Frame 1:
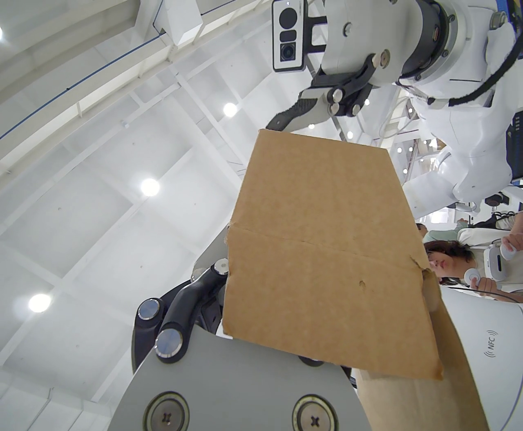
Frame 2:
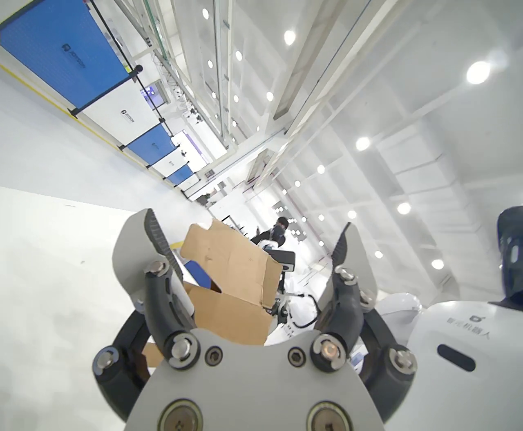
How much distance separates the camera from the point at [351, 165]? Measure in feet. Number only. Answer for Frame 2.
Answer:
14.4
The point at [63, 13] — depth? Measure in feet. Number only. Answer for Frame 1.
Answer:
7.3
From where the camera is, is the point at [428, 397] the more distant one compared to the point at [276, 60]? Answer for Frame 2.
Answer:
Nope
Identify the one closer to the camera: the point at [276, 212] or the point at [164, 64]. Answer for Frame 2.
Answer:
point at [164, 64]
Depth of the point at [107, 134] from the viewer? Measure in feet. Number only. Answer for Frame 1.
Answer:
10.3
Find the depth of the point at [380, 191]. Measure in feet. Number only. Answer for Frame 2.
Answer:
13.6
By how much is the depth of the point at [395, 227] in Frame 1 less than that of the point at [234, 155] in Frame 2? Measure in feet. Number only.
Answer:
19.0
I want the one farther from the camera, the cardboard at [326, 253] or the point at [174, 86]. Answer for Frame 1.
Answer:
point at [174, 86]
